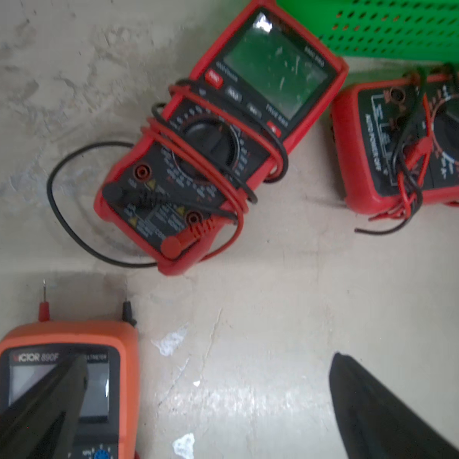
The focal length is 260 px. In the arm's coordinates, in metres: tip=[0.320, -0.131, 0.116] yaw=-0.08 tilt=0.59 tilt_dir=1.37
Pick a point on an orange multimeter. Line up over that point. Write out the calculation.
Orange multimeter: pixel (98, 386)
Going straight down, the gripper lands at: (200, 311)
Gap right in the image ≈ -0.060 m
Gap up in the image ≈ -0.030 m
Image right, in the arm's axes = (cos(yaw), sin(yaw)) = (cos(-0.08), sin(-0.08)) = (0.997, -0.080)
Image up, in the arm's axes = (-sin(yaw), cos(yaw)) = (0.080, 0.997)
Move = gap right * image right + gap up * image up = -0.060 * (0.997, -0.080) + (-0.030) * (0.080, 0.997) = (-0.062, -0.025) m
Target = tip + move = (0.320, -0.131) + (-0.062, -0.025) = (0.258, -0.156) m
Distance to move = sqrt((-0.062)^2 + (-0.025)^2) = 0.067 m
Lined up already (within 0.02 m)? 0.067 >= 0.02, so no
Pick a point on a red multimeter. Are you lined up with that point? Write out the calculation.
Red multimeter: pixel (224, 139)
Going straight down, the gripper lands at: (200, 311)
Gap right in the image ≈ 0.013 m
Gap up in the image ≈ 0.102 m
Image right, in the arm's axes = (cos(yaw), sin(yaw)) = (cos(-0.08), sin(-0.08)) = (0.997, -0.080)
Image up, in the arm's axes = (-sin(yaw), cos(yaw)) = (0.080, 0.997)
Move = gap right * image right + gap up * image up = 0.013 * (0.997, -0.080) + 0.102 * (0.080, 0.997) = (0.021, 0.101) m
Target = tip + move = (0.320, -0.131) + (0.021, 0.101) = (0.341, -0.030) m
Distance to move = sqrt(0.021^2 + 0.101^2) = 0.103 m
Lined up (within 0.02 m)? 0.103 >= 0.02, so no
